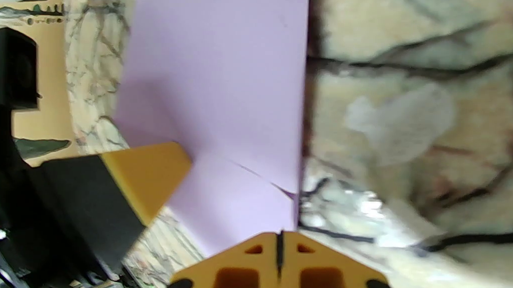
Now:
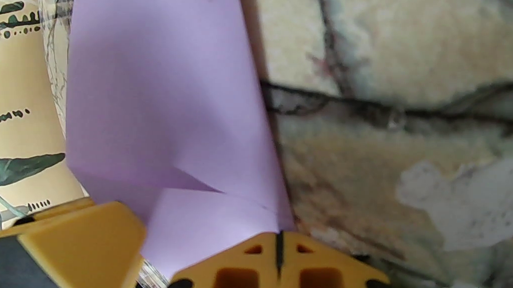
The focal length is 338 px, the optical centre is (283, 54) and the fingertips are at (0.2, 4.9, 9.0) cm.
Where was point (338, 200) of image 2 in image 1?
[309, 132]
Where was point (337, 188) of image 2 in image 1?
[308, 122]
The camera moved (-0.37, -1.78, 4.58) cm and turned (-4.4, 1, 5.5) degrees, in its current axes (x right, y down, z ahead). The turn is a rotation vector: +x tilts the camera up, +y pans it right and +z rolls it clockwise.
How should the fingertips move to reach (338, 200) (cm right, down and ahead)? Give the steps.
Match in image 1: (309, 132)
Lens distortion: too large to triangulate
Depth by eye ≈ 7.6 cm
Right of the camera ≈ 1.3 cm
Down from the camera ≈ 3.6 cm
Offset = (right, down, depth) - fingertips = (1.3, 3.6, 7.6) - (0.2, 4.9, 9.0) = (1.1, -1.3, -1.4) cm
If I closed now, would that point be between the fingertips? no
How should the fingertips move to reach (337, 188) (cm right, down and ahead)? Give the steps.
Match in image 1: (308, 122)
Lens distortion: too large to triangulate
Depth by eye ≈ 7.5 cm
Right of the camera ≈ 1.3 cm
Down from the camera ≈ 3.2 cm
Offset = (right, down, depth) - fingertips = (1.3, 3.2, 7.5) - (0.2, 4.9, 9.0) = (1.1, -1.7, -1.5) cm
If I closed now, would that point be between the fingertips? no
